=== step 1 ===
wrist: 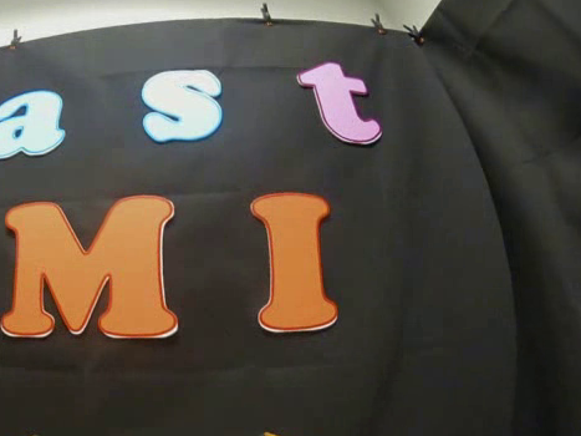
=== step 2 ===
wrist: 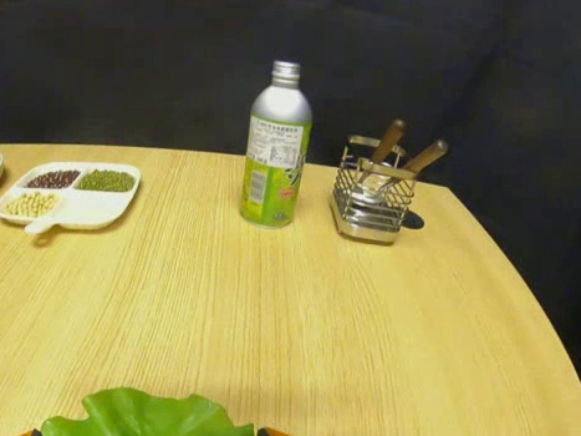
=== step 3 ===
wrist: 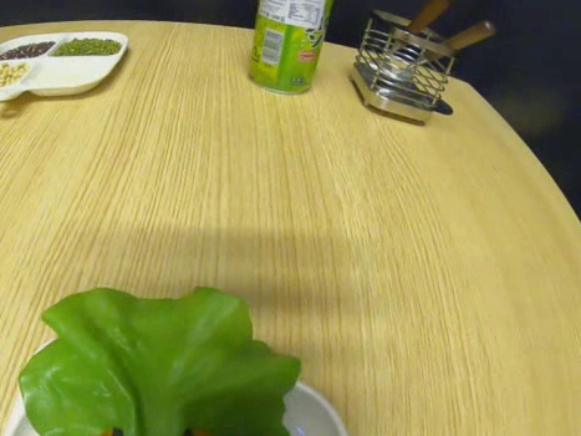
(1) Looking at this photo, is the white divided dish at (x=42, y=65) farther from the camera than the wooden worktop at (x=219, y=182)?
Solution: yes
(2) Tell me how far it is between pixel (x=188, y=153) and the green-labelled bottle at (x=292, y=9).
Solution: roughly 6.4 inches
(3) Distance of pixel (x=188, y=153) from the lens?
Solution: roughly 10.6 inches
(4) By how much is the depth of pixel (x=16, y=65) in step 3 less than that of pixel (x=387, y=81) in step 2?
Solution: 13.6 inches
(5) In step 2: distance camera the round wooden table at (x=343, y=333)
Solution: roughly 12.4 inches
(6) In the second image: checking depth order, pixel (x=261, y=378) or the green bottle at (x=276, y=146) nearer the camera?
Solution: pixel (x=261, y=378)
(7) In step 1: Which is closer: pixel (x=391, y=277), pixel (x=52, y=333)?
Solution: pixel (x=52, y=333)
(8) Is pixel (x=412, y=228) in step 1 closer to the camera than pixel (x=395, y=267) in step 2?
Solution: no
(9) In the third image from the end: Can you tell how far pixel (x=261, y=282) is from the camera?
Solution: roughly 31.7 inches
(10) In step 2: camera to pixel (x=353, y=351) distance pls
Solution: roughly 11.8 inches
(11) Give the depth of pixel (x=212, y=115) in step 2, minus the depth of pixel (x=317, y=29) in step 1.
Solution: -23.0 inches
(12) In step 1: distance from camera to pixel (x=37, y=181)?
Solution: roughly 31.9 inches
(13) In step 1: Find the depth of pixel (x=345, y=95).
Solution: roughly 43.9 inches
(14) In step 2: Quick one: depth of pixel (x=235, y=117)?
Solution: roughly 26.6 inches
